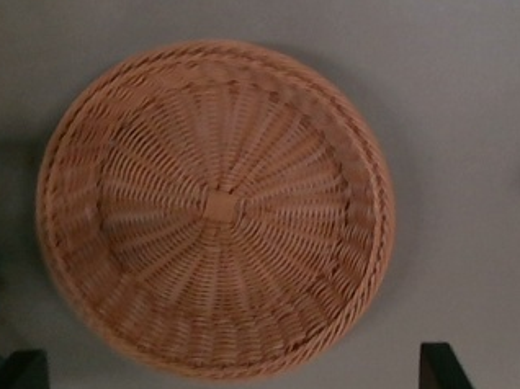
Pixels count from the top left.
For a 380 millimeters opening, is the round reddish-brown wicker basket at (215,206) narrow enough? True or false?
True.
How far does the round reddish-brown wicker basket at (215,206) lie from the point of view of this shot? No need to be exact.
Approx. 0.56 meters.
